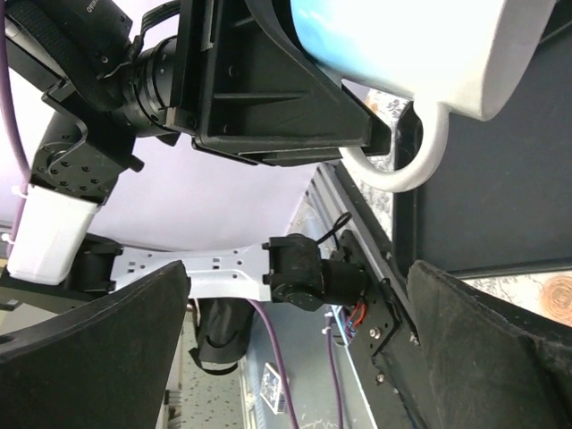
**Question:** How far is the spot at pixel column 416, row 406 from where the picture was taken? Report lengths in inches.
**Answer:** Estimated at 16.3 inches.

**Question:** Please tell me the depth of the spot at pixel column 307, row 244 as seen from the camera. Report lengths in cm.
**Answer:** 50.2 centimetres, roughly.

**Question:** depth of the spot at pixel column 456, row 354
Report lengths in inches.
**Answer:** Somewhere near 3.9 inches.

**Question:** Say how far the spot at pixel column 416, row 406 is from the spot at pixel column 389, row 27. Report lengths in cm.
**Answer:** 40.6 centimetres

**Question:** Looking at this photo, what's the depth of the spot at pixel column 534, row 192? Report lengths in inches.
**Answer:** Approximately 13.3 inches.

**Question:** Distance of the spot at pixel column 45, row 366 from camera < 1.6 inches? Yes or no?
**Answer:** no

